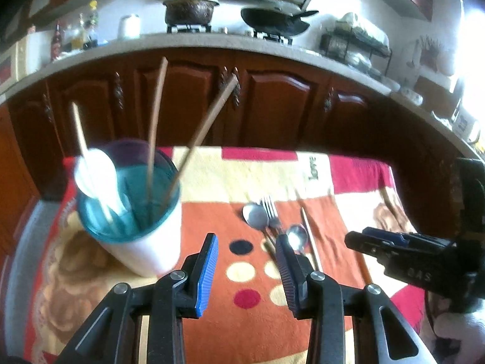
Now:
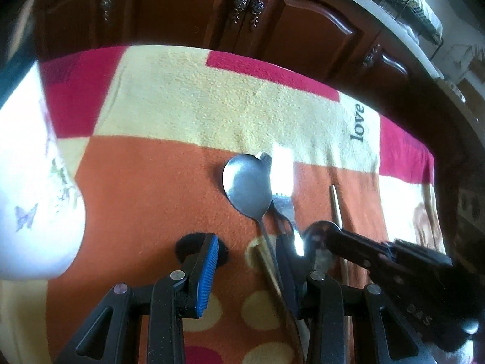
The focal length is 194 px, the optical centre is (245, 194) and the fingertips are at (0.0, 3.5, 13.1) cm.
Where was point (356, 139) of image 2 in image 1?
[313, 178]
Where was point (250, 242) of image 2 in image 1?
[262, 241]
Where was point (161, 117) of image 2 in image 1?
[206, 190]
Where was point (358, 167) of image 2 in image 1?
[318, 195]
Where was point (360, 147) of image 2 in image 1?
[317, 182]
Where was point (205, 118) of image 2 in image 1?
[228, 188]
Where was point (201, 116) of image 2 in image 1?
[226, 187]
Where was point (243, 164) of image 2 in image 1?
[252, 207]
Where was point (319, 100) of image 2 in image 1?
[285, 162]
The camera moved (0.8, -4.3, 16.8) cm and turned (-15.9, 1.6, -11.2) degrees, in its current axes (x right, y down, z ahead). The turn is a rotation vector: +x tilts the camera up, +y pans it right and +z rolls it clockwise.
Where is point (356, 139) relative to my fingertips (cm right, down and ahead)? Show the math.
In image 1: (313, 178)
Lens distortion: too large to triangulate
Depth ≈ 21.0 cm
Right of the camera ≈ 14.0 cm
Down from the camera ≈ -7.0 cm
From the fingertips = (right, down, depth) - fingertips = (14.0, -7.0, 21.0) - (0.0, 3.5, 13.1) = (14.0, -10.5, 7.9) cm
Would closing now pinch that exact spot? no
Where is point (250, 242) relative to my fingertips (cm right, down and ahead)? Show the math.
In image 1: (262, 241)
Lens distortion: small
Corrected for the turn = (262, 241) rotated by (15.9, -1.6, 11.2) degrees = (252, 188)
Shift in y = 188 - 242 = -54 px
Pixels from centre = 188 - 194 = -6 px
Depth = (focal length * move down - pixels from centre * move ahead) / shift = (194 * (-4.3) - (-6) * 16.8) / (-54) = (-834.2 - (-100.8)) / (-54) = -733.4 / (-54) = 13.6 cm
Right of the camera = (x - centre x) * depth / focal length = (250 - 245) * 13.6 / 194 = 0.4 cm
Down from the camera = (y - centre y) * depth / focal length = (242 - 194) * 13.6 / 194 = 3.4 cm
From the fingertips = (right, down, depth) - fingertips = (0.4, 3.4, 13.6) - (0.0, 3.5, 13.1) = (0.4, -0.1, 0.5) cm
Would closing now pinch that exact spot? maybe
